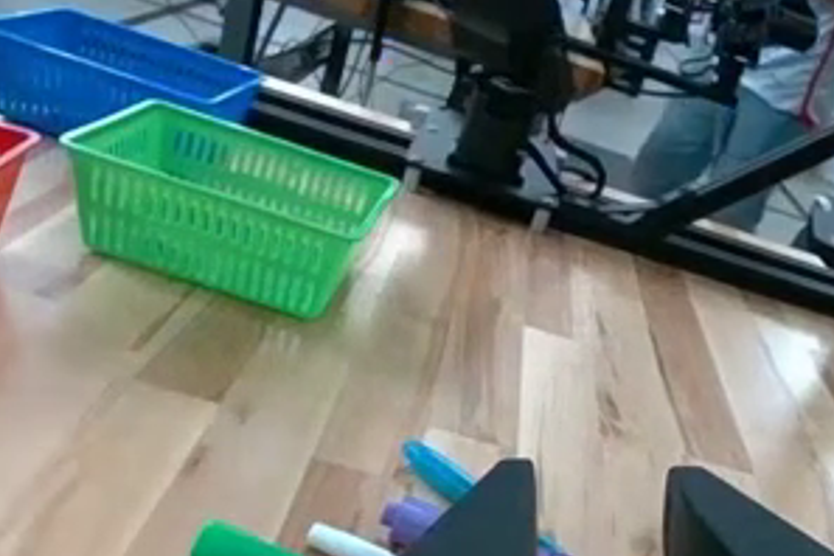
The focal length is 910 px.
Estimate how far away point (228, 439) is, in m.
0.381
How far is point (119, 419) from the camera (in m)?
0.369
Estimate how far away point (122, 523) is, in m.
0.322
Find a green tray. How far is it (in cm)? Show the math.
Position in the image: (231, 209)
Edge pixels: (71, 157), (354, 249)
Apparent size = sqrt((354 - 71)^2 + (249 - 157)^2) = 298 px
Physical size ≈ 14.4 cm
Depth = focal length * physical size / apparent size = 910 * 14.4 / 298 = 44.0 cm
